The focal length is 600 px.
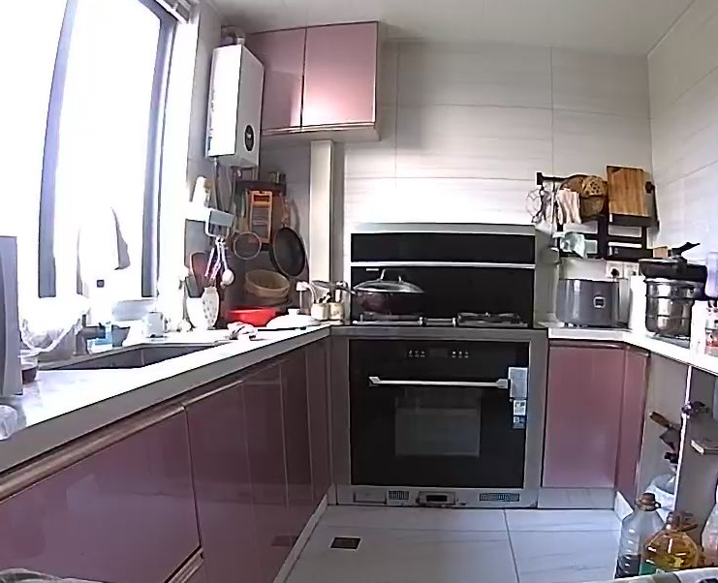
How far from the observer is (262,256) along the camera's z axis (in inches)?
114.88

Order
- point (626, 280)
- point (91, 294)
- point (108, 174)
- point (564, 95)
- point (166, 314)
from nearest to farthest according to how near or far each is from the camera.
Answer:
point (91, 294), point (108, 174), point (166, 314), point (626, 280), point (564, 95)

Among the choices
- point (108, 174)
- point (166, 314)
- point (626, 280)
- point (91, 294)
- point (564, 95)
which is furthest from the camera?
point (564, 95)

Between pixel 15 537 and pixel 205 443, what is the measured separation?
65.8cm

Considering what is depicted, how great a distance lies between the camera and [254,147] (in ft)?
9.030

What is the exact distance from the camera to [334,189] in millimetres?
3021

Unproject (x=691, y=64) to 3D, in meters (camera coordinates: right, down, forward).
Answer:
(1.387, -1.084, 2.210)

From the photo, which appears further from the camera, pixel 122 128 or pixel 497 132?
pixel 497 132

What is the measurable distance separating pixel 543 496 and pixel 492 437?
1.158ft

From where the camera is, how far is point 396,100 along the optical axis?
3.016 meters

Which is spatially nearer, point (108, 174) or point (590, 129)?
point (108, 174)

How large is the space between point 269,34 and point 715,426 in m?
2.637

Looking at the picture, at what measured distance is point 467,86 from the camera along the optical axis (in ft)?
9.721

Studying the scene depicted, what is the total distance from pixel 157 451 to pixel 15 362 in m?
0.314

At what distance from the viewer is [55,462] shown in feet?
2.279

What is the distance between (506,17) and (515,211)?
3.262ft

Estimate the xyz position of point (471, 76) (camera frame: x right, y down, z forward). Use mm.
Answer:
(545, -1150, 2960)

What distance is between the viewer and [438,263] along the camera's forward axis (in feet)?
9.345

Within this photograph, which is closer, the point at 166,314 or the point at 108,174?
the point at 108,174

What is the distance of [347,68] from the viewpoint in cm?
277.9

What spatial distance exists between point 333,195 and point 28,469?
2.483 m

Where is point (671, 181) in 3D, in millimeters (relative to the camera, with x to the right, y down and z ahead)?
(1452, -589, 2549)

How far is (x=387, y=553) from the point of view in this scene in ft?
6.593
